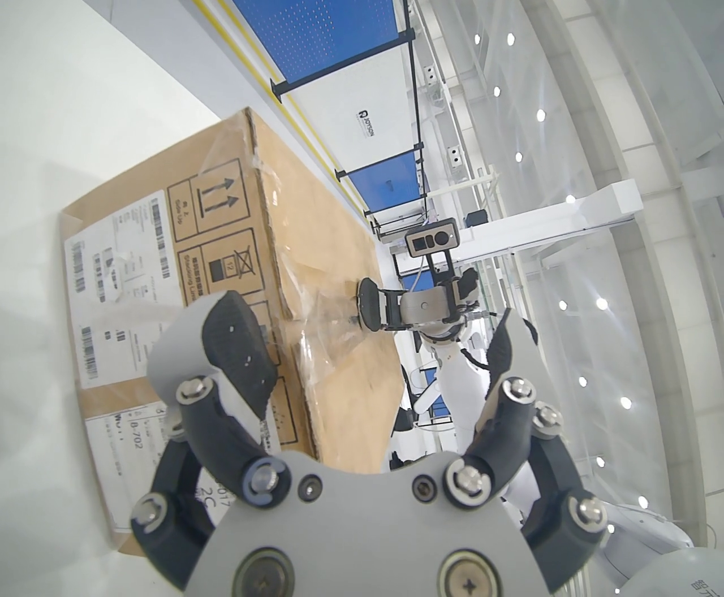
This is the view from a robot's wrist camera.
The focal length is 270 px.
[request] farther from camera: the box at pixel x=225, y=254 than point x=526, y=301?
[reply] Nope
